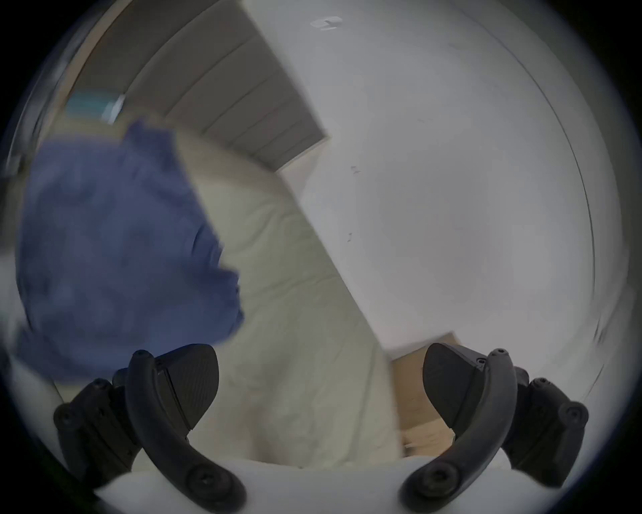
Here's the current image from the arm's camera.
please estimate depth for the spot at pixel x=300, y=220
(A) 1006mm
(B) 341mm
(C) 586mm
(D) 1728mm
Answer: A
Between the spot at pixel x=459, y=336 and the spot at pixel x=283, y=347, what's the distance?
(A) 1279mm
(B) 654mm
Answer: A
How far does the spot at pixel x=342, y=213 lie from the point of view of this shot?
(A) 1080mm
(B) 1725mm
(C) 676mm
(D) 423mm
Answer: A
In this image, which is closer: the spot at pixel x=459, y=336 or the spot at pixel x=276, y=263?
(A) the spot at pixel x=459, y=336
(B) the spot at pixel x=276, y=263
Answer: B
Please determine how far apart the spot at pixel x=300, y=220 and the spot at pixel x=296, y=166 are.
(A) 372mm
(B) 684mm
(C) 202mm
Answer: A
